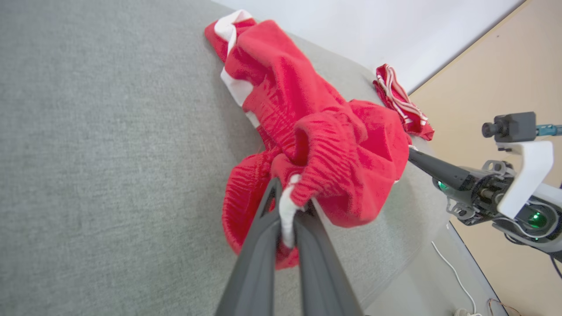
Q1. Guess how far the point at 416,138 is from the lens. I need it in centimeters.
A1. roughly 49.1 cm

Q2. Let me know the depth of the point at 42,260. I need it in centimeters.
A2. roughly 8.9 cm

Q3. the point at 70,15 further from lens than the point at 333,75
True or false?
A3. false

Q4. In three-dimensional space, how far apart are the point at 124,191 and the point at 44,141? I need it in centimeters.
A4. roughly 4.9 cm

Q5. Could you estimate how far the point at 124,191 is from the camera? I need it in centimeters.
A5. roughly 11.9 cm

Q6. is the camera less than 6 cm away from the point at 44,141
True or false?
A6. false

